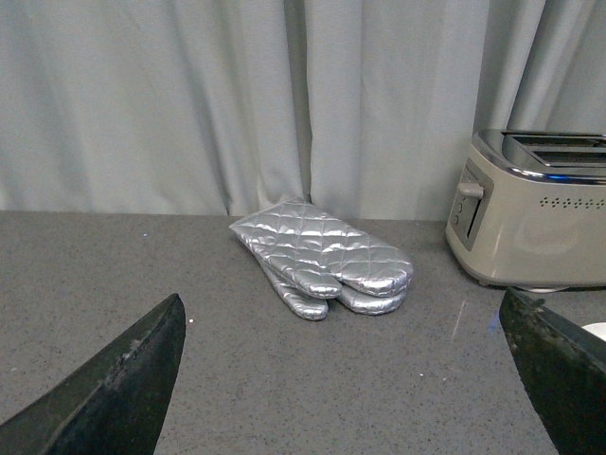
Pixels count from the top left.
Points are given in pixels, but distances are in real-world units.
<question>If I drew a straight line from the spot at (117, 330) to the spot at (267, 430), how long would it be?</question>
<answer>It comes to 223 millimeters.</answer>
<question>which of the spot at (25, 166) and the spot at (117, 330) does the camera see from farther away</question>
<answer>the spot at (25, 166)</answer>
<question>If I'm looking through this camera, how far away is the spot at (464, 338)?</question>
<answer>Looks like 456 millimeters.</answer>
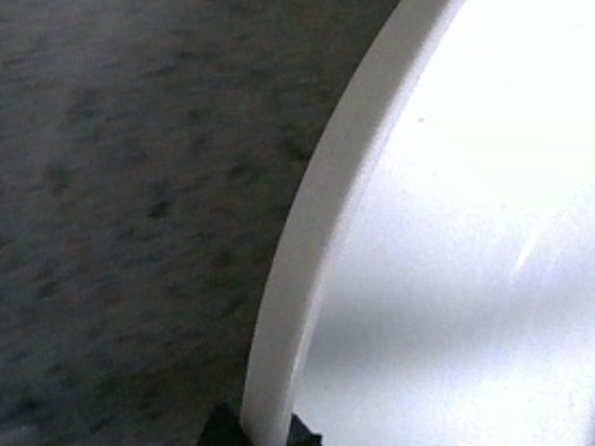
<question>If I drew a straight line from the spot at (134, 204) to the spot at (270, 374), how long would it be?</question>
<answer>It comes to 34 millimeters.</answer>
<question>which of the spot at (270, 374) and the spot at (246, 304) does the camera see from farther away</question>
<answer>the spot at (246, 304)</answer>
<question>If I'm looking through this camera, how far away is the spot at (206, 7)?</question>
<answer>Looks like 112 millimeters.</answer>
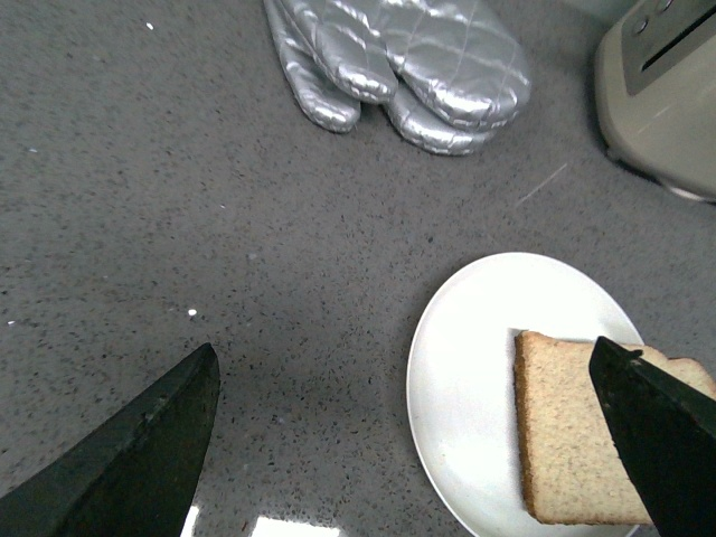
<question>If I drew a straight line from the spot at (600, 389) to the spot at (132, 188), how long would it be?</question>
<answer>It comes to 255 millimeters.</answer>
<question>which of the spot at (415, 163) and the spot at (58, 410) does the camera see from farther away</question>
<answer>the spot at (415, 163)</answer>
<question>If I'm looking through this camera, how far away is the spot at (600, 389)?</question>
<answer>Looks like 96 millimeters.</answer>
